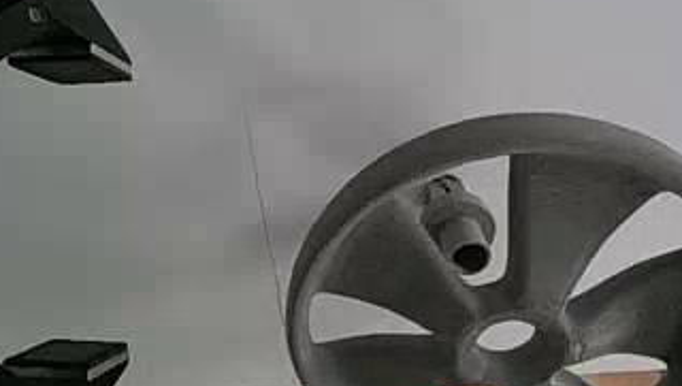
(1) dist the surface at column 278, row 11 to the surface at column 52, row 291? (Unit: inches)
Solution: 17.2 in
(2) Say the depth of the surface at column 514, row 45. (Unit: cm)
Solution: 42.8 cm
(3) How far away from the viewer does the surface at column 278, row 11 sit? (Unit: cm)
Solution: 41.3 cm
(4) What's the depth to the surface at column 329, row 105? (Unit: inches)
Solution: 17.8 in
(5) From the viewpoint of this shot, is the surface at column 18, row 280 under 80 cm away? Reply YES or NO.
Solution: YES
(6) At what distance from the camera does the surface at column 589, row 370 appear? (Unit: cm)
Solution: 61.9 cm
